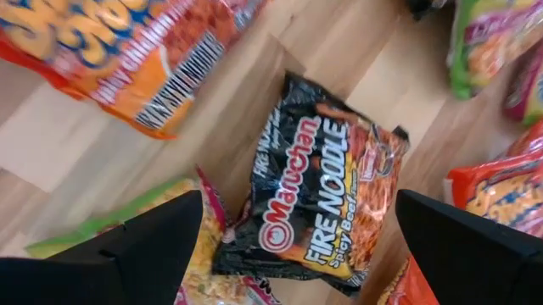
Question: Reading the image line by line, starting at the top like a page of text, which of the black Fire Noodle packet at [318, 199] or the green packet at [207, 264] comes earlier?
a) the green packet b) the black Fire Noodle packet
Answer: b)

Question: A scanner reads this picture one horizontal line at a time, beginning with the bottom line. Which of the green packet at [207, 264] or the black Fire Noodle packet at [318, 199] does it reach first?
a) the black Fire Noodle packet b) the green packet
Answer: b)

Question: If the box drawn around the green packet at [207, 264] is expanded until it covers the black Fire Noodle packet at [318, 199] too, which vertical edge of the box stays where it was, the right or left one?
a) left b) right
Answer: a)

